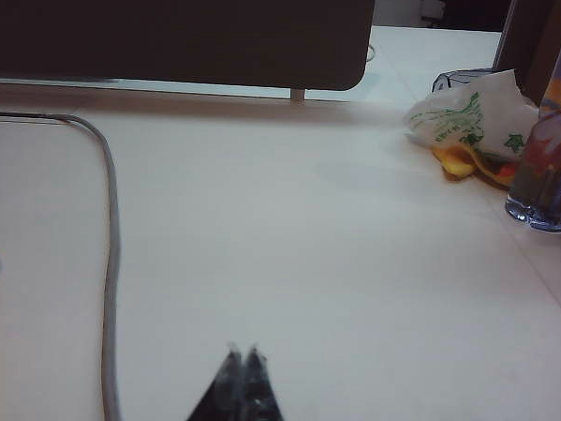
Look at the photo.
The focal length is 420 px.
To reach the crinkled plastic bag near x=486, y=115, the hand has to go right.
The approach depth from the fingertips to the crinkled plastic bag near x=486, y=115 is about 37.9 centimetres.
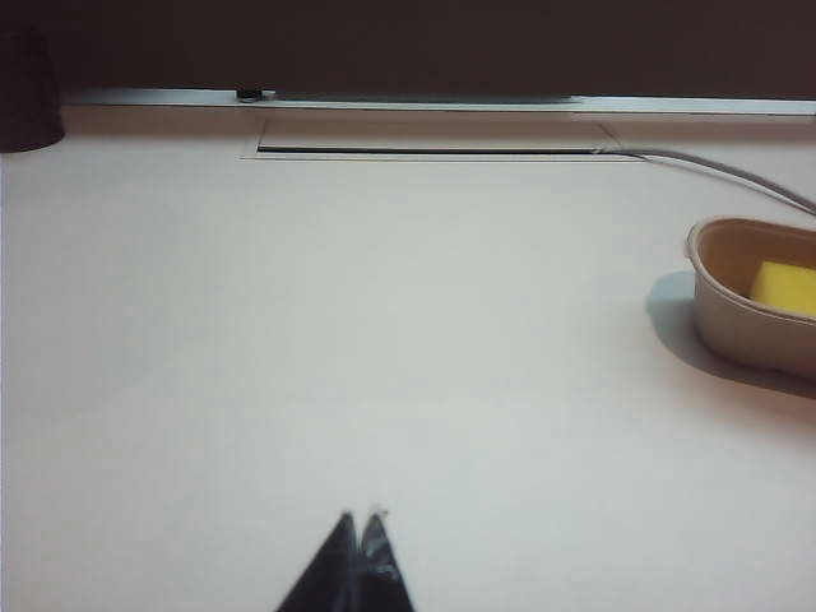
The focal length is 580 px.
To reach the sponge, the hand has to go right.
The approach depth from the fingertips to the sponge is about 23.2 centimetres.
